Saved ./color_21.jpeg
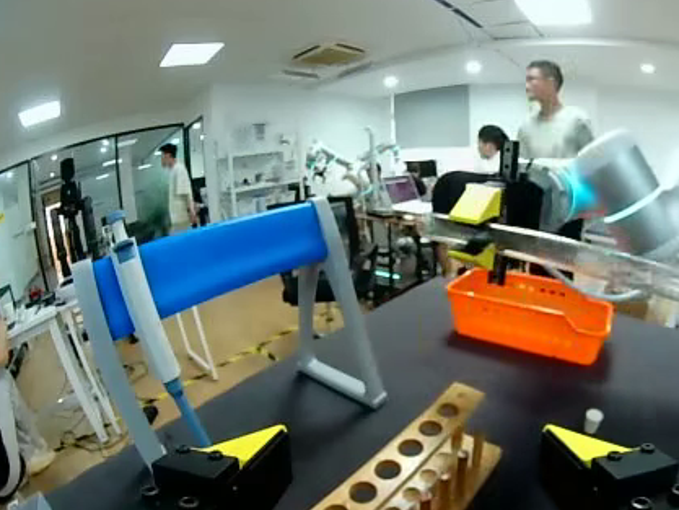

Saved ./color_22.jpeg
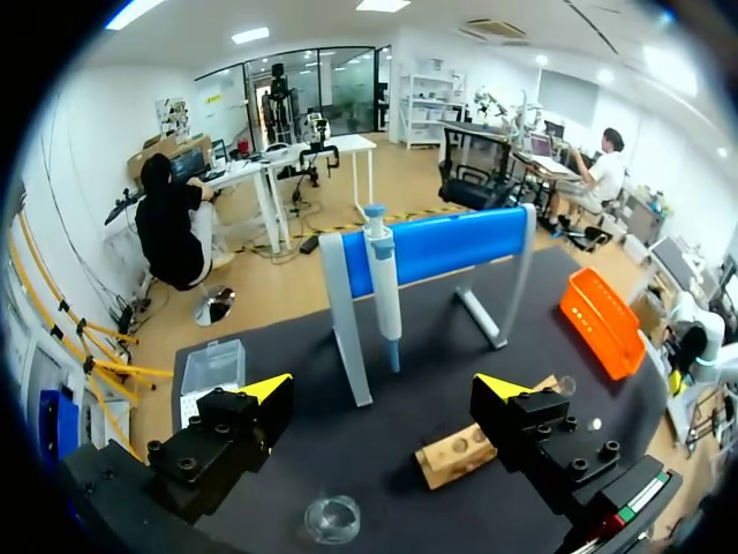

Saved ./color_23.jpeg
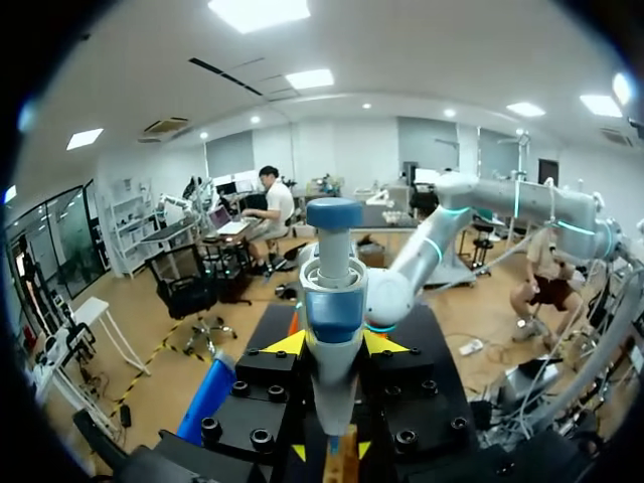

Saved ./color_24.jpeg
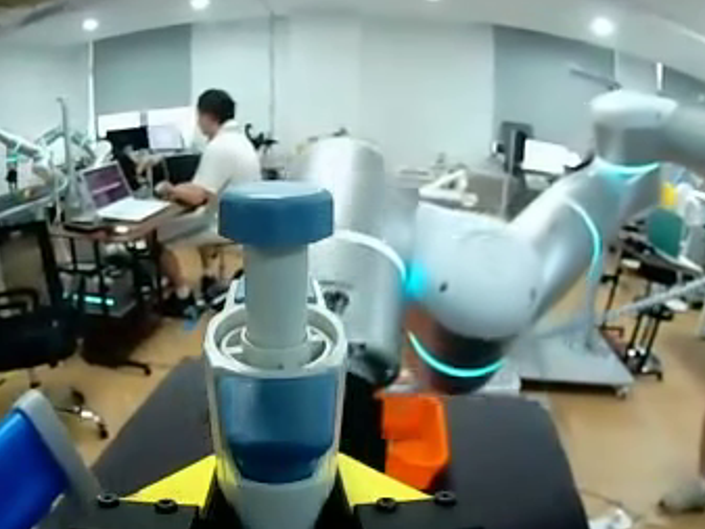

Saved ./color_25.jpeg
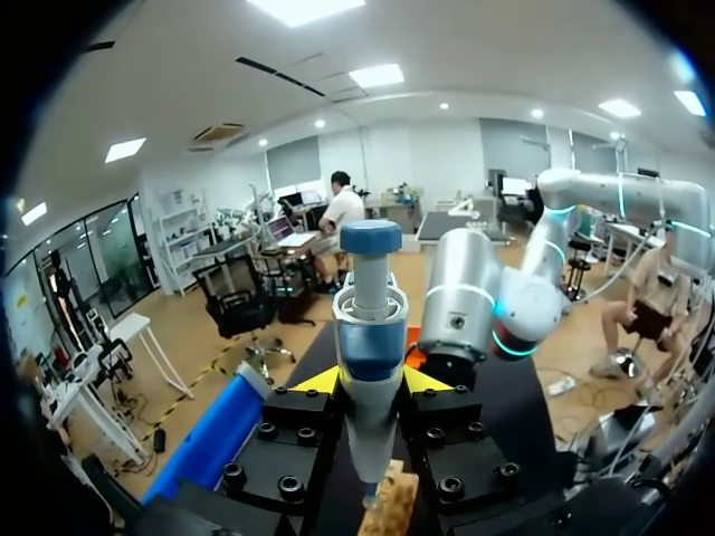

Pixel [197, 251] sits 3.70 m from the camera.
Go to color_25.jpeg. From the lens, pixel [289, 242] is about 2.13 m away.
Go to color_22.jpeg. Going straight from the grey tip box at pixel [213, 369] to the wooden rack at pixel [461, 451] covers 0.46 m.
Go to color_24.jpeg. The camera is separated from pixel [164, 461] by 0.53 m.
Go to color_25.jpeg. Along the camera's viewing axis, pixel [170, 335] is 2.18 m out.
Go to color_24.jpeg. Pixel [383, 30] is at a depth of 4.77 m.
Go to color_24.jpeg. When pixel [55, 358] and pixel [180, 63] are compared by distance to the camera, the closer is pixel [55, 358].
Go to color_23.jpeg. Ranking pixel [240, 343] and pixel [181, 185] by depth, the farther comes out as pixel [181, 185].
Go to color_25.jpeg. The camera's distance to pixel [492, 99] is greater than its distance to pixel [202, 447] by 2.45 m.
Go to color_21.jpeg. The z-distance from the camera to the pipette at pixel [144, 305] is 0.25 m.
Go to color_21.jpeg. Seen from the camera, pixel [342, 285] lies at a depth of 0.42 m.
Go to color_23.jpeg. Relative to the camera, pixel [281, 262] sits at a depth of 2.12 m.
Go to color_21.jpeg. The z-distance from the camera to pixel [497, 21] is 2.67 m.
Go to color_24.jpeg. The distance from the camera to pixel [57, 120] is 4.74 m.
